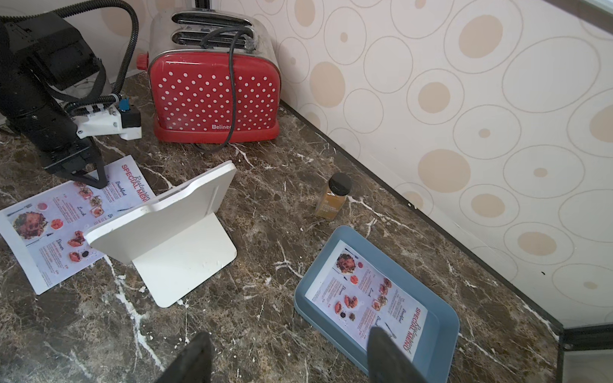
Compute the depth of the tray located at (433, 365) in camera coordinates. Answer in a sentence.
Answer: That's 44.5 cm.
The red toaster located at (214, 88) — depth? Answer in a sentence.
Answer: It's roughly 46.6 cm from the lens.
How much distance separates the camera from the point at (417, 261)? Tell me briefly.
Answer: Roughly 56.3 cm.
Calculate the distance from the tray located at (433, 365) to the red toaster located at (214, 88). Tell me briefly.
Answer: About 60.4 cm, straight-line.
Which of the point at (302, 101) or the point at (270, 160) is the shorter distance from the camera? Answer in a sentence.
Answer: That's the point at (270, 160).
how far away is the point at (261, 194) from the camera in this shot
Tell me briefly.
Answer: 54.1 cm.
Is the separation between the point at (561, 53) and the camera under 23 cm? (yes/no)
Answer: No
